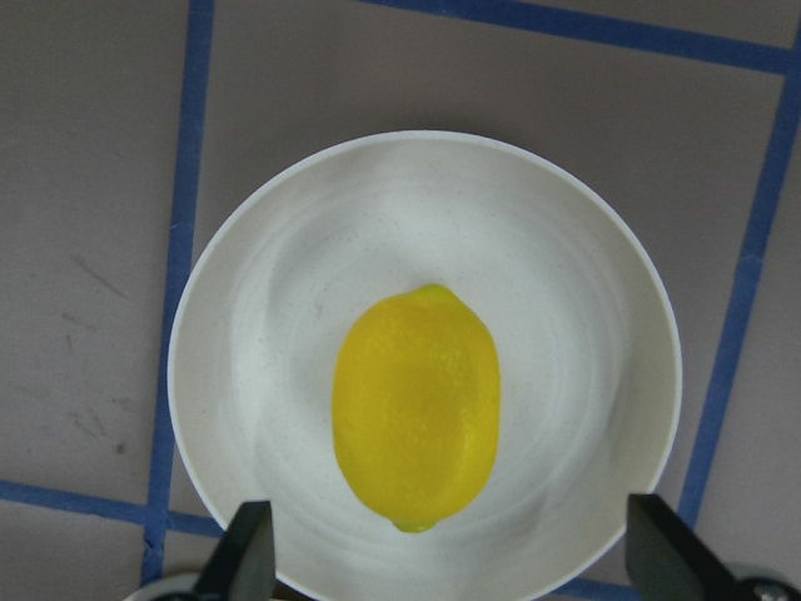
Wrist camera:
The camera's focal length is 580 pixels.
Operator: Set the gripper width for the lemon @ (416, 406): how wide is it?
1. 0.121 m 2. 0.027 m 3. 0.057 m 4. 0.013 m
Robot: 3. 0.057 m
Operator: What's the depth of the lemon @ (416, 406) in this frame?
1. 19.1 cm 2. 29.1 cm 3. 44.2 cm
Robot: 1. 19.1 cm
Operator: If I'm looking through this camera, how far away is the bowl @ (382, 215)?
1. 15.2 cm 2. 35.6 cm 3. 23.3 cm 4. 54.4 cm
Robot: 3. 23.3 cm
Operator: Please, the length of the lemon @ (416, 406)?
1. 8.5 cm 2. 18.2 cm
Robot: 1. 8.5 cm
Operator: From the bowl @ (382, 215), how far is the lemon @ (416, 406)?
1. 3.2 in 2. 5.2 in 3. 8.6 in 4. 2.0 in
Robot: 1. 3.2 in
